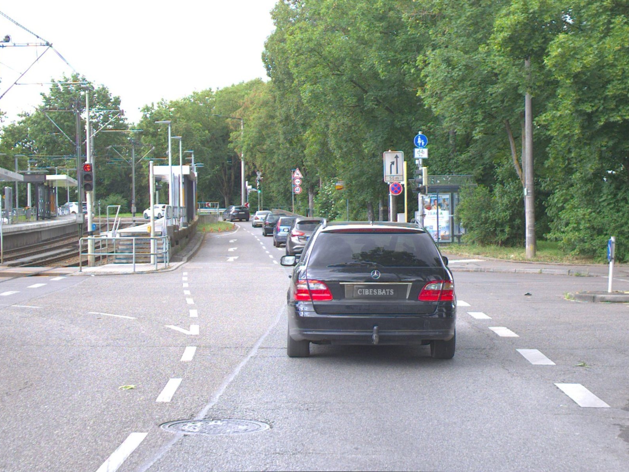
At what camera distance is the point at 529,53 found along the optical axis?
38.7 m

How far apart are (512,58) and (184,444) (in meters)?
30.6

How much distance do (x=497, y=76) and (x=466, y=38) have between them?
167cm

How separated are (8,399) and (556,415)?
178 inches

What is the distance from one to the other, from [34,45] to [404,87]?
20.4 m

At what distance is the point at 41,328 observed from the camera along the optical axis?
18049 millimetres

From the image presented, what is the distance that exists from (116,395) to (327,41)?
47.0m

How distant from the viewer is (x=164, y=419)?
10.3 meters

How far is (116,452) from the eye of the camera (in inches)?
349

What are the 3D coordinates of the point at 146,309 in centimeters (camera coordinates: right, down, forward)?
(-271, 118, 2180)

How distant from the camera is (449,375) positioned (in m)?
13.3

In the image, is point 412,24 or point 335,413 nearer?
point 335,413

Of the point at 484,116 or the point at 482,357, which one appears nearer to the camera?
the point at 482,357

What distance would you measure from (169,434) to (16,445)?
3.91ft

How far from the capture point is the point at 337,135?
2760 inches

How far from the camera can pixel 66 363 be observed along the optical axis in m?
14.1

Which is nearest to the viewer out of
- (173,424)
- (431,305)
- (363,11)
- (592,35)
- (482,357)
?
(173,424)

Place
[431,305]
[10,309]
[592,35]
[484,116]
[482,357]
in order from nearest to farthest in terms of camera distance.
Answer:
[431,305] → [482,357] → [10,309] → [592,35] → [484,116]

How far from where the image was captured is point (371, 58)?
58.3 meters

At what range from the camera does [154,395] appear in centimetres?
1151

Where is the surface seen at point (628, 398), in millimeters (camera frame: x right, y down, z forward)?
(2773, 1424, 11873)

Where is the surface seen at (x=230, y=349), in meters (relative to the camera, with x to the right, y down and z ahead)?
(-0.97, 1.30, 15.52)

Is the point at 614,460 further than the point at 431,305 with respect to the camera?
No
